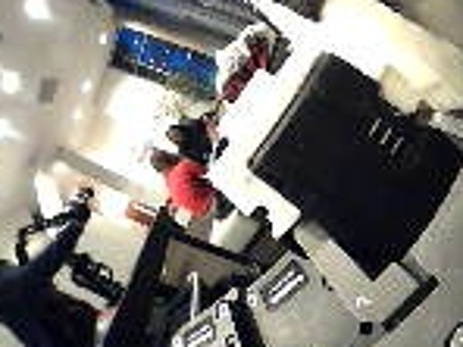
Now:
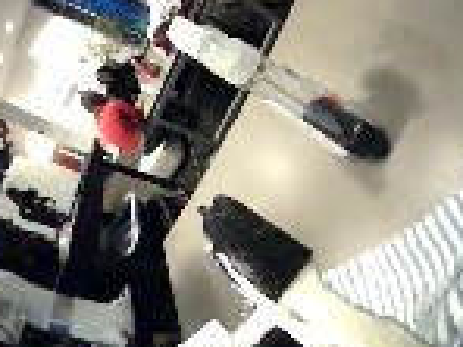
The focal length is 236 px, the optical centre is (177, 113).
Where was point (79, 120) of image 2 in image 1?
[153, 177]
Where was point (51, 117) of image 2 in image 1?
[126, 173]
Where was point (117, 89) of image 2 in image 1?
[189, 148]
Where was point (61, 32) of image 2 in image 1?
[134, 91]
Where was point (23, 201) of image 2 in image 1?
[76, 265]
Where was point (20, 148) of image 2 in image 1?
[96, 202]
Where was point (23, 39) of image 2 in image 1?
[99, 98]
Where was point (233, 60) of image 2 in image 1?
moved
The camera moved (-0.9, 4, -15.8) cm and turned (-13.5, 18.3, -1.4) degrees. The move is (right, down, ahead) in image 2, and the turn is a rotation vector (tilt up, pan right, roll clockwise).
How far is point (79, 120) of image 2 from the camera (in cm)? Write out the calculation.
In image 1: (153, 177)
Lens distortion: small
Without the rotation = (153, 177) rotated by (13.5, -18.3, 1.4) degrees = (73, 121)
Disparity in x = 73 - 79 = -6 px, too small to triangulate
Depth by eye ≈ 623.0 cm
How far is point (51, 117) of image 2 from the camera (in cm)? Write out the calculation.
In image 1: (126, 173)
Lens distortion: too large to triangulate
Depth by eye ≈ 602.1 cm
